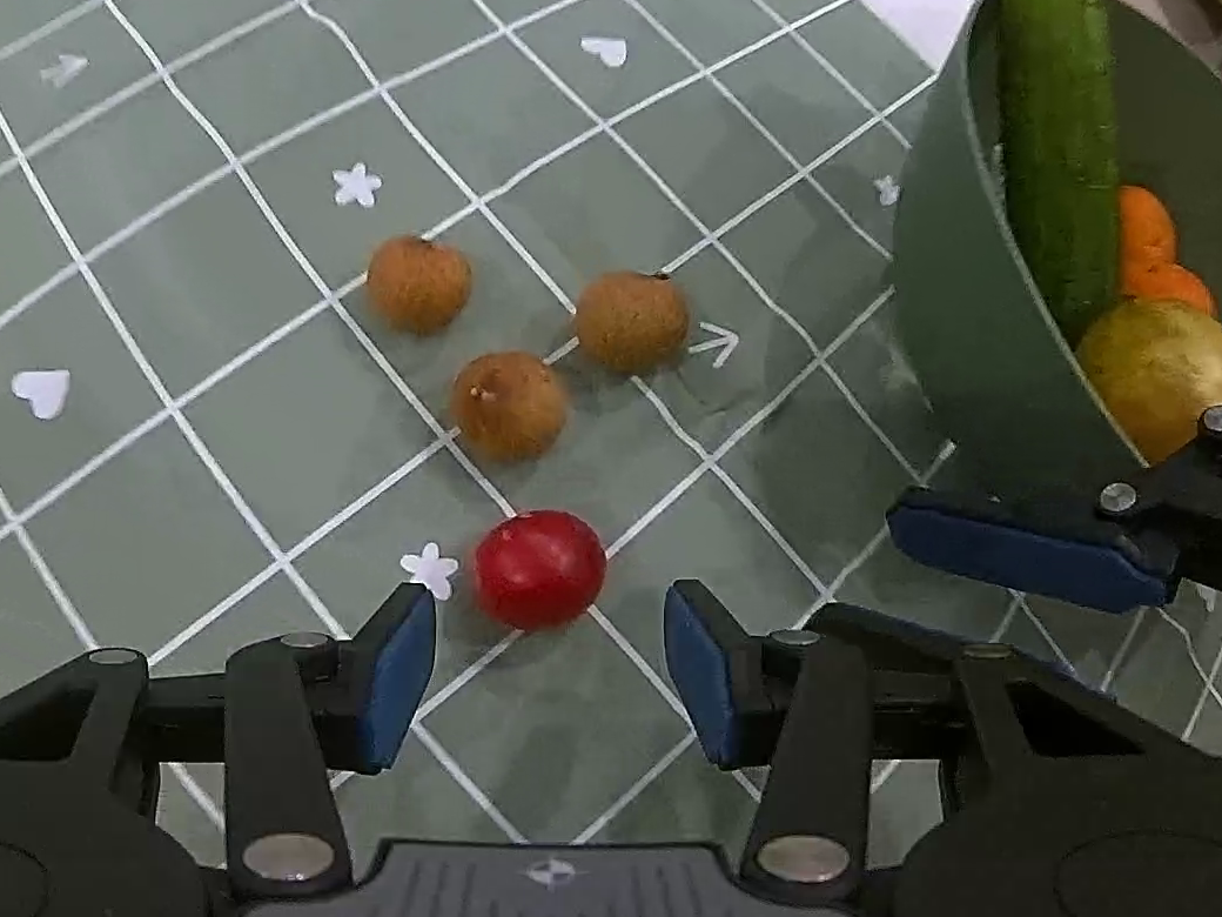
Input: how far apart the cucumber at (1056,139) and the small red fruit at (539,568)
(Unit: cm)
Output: Roughly 17.9 centimeters
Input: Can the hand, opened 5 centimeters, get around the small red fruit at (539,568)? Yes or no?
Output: Yes
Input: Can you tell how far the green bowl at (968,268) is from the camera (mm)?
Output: Roughly 188 millimeters
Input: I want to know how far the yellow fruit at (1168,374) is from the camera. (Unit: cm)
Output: Roughly 17.6 centimeters
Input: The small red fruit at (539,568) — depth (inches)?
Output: Roughly 7.3 inches
